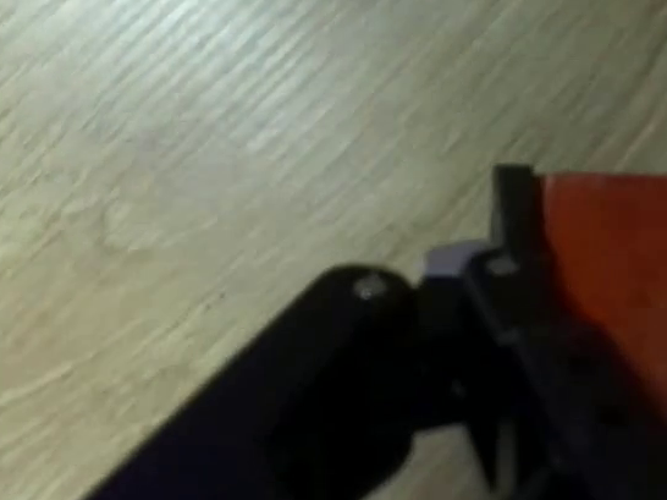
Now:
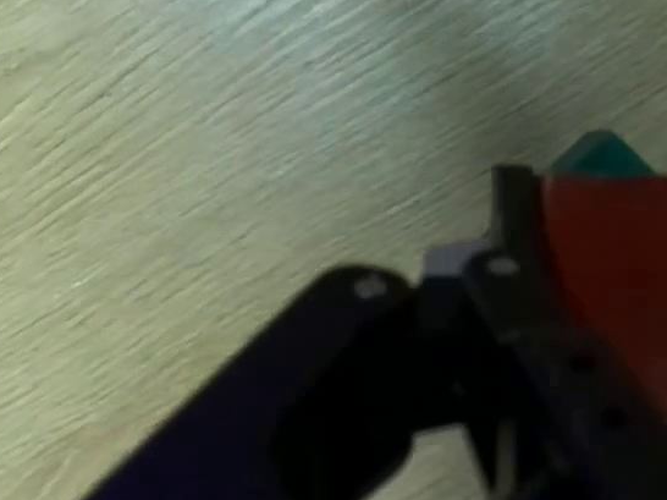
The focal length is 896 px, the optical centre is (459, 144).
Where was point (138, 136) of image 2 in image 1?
hidden
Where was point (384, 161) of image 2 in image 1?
out of view
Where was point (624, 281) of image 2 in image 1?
moved
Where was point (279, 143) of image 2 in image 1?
out of view
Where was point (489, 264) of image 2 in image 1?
on the gripper
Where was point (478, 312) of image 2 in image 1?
on the gripper
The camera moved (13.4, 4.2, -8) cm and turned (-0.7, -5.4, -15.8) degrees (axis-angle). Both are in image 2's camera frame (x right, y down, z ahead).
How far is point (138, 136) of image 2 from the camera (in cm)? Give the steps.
In image 1: hidden, so can't triangulate
Estimated depth ~ 27.6 cm
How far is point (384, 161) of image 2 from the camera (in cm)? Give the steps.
In image 1: out of view, so can't triangulate
Estimated depth ~ 27.4 cm
